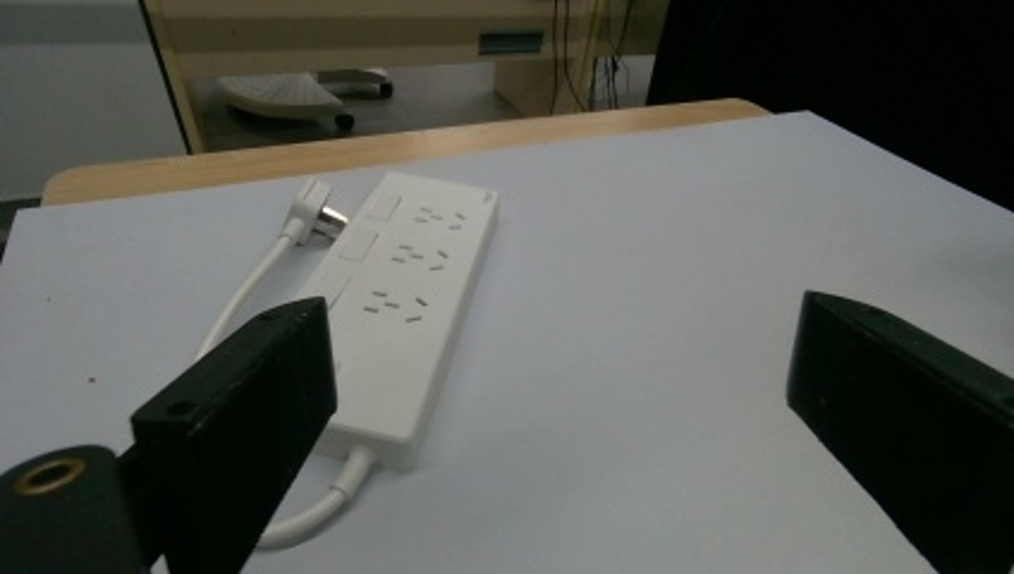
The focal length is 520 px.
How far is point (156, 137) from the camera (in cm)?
127.4
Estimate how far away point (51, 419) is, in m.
0.234
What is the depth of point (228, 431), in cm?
6.6
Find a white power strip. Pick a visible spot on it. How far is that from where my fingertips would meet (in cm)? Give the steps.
Where the fingertips would meet: pixel (551, 321), depth ~ 11.4 cm
White power strip: pixel (393, 278), depth ~ 29.4 cm
Forward = object depth - fingertip depth = 29.4 - 11.4 = 18.0 cm
Right of the fingertips ~ -7.4 cm
Down from the fingertips ~ -1.2 cm
Total distance = sqrt(forward**2 + right**2 + down**2) = sqrt(18.0**2 + (-7.4)**2 + (-1.2)**2) = 19.5 cm
